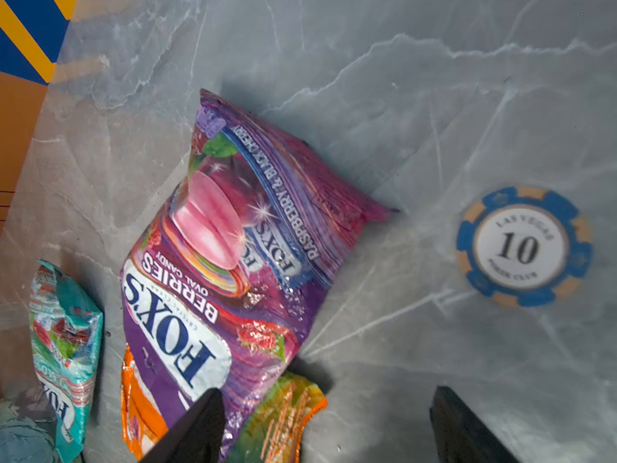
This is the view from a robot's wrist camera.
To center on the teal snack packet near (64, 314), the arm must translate left.
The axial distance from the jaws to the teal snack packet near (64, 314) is 15cm.
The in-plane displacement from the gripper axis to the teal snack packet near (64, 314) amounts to 24cm to the left and 9cm down.
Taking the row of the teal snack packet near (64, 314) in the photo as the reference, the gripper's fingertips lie below it.
